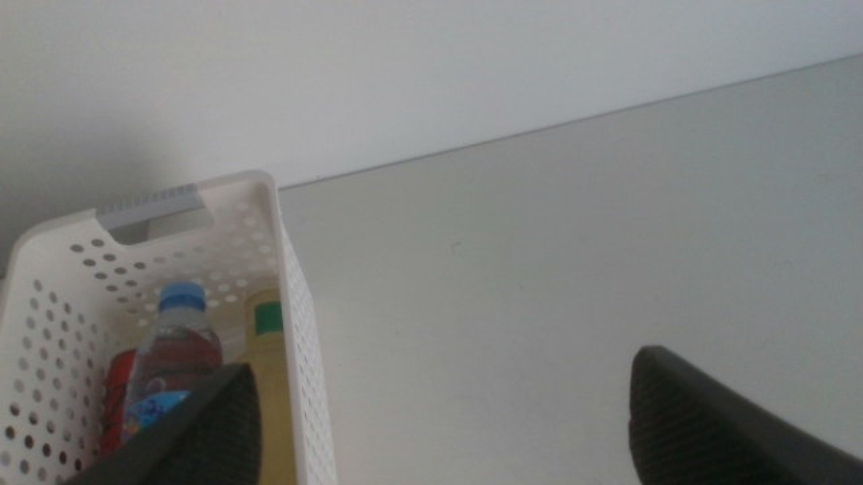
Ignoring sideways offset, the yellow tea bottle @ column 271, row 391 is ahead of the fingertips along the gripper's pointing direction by 26.0 centimeters.
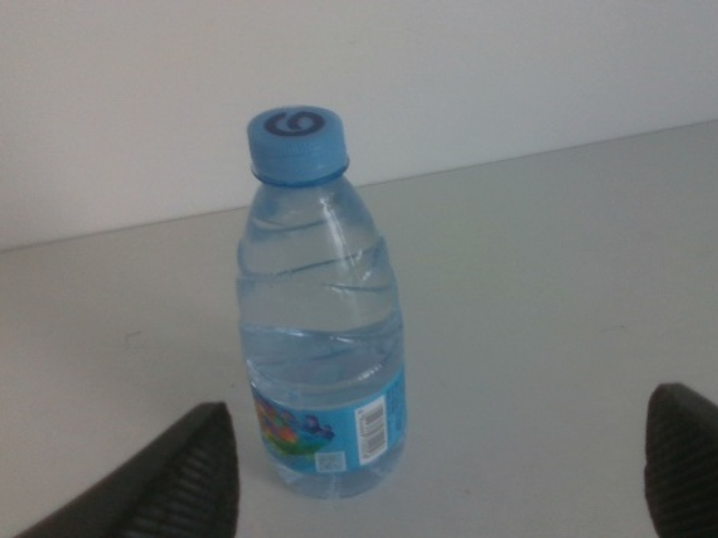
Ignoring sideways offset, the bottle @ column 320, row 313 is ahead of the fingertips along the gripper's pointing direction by 12.7 centimeters.
